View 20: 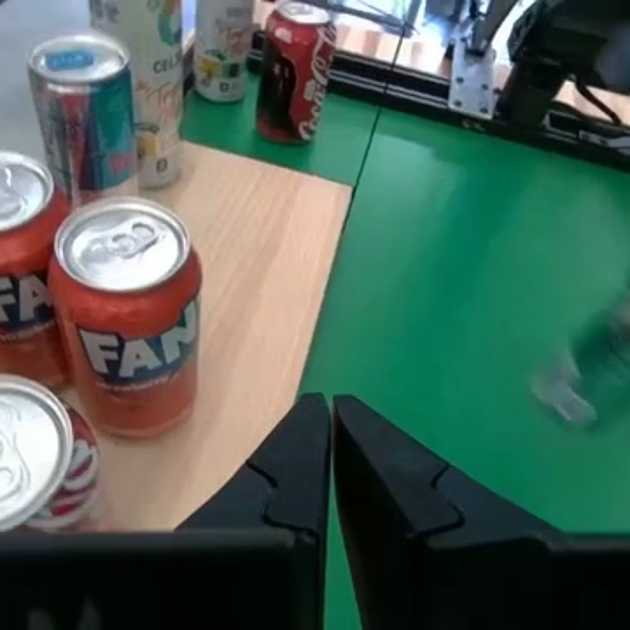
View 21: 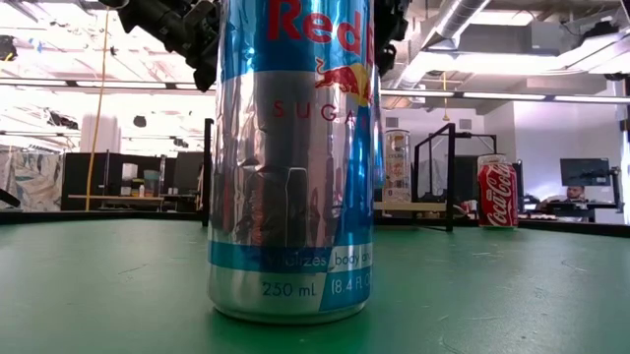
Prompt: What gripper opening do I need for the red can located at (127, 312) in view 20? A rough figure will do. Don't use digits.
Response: Six centimetres.

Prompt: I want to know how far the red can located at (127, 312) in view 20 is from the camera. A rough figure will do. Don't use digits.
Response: Twenty-two centimetres.

